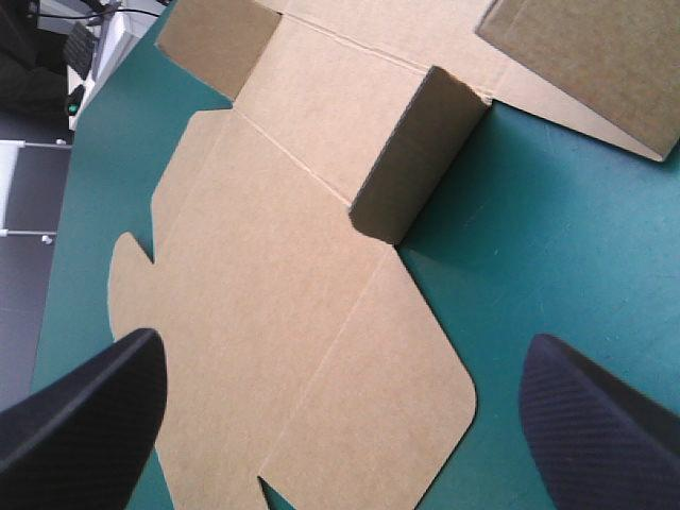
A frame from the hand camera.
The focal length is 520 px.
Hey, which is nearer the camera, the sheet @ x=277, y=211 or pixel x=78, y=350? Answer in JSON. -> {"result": "sheet @ x=277, y=211"}
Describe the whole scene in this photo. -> A flat, die-cut piece of brown cardboard lies on a dark green surface, with a few of its flaps standing up. Two dark, rounded gripper fingers reach in from the lower left and lower right. Some dark and light equipment is visible beyond the surface at the upper left.
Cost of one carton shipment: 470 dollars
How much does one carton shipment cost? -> One carton shipment costs 470 dollars.
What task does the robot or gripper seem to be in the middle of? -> Folding a cardboard box
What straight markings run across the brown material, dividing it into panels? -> Crease or fold lines
